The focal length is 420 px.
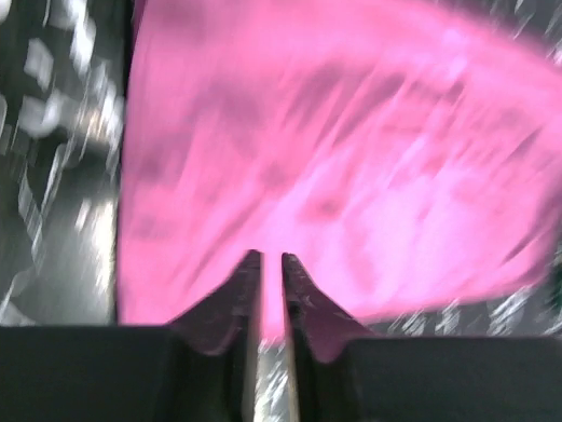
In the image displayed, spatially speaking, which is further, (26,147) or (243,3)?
(243,3)

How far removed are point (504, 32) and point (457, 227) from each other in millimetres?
165

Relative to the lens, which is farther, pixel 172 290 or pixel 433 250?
pixel 433 250

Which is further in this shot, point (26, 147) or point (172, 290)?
point (172, 290)

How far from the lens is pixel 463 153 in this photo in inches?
13.75

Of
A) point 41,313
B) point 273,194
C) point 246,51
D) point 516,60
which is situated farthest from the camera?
point 516,60

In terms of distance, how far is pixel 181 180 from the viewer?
0.219m

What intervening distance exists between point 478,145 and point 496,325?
0.234m

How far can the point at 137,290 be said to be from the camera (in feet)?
0.731

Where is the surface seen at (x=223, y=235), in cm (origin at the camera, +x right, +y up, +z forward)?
(-3.3, -1.4, 24.3)

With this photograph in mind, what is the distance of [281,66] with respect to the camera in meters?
0.233

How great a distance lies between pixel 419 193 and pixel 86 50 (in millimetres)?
250

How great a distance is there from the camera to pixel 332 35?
9.70 inches

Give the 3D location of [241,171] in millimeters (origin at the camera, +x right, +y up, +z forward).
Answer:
(-22, 22, 237)

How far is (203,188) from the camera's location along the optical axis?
22.7 cm

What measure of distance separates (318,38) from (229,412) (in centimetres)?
21.3

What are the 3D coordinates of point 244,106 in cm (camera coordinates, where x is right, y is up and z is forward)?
(-2.0, 5.7, 22.7)

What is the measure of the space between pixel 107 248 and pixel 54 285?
0.029 metres

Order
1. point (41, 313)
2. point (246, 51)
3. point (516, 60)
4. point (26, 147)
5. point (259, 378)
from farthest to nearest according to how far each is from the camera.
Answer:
point (516, 60) → point (259, 378) → point (246, 51) → point (41, 313) → point (26, 147)

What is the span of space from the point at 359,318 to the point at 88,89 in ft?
0.523

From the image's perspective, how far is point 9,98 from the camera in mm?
169

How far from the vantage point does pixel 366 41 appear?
0.857 feet

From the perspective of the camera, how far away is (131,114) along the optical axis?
0.645 ft
